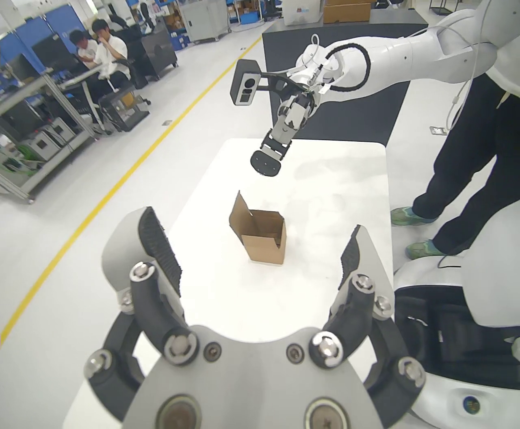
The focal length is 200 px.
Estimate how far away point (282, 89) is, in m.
0.346
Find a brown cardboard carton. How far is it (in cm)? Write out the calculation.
Location: (261, 230)
Edge pixels: (247, 252), (269, 211)
Span in the image = sqrt((269 - 247)^2 + (252 - 211)^2) = 47 px
Real span: about 10.8 cm
Distance = focal length * real span / span in the image = 200 * 10.8 / 47 = 46.0 cm
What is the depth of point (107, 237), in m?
1.558
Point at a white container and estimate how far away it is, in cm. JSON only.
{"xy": [297, 12], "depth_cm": 90.2}
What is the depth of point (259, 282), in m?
0.455
